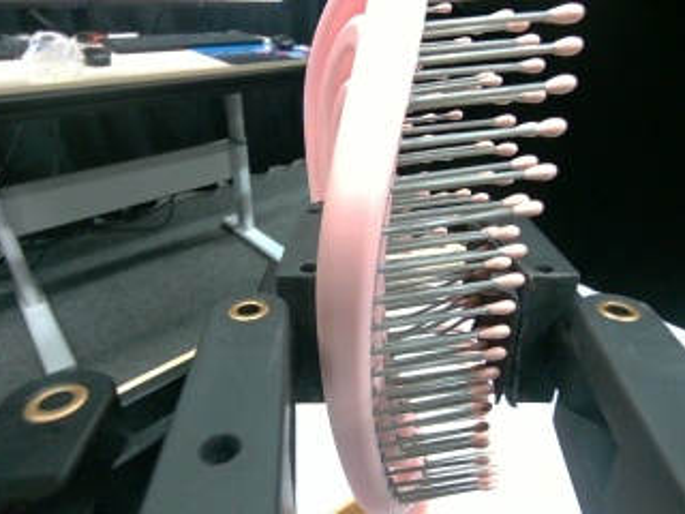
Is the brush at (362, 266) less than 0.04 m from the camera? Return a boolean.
False

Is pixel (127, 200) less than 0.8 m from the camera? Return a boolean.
False

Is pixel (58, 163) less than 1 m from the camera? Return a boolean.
False

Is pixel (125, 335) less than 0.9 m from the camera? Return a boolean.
False

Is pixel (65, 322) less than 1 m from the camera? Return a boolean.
False

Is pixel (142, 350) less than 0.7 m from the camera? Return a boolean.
False

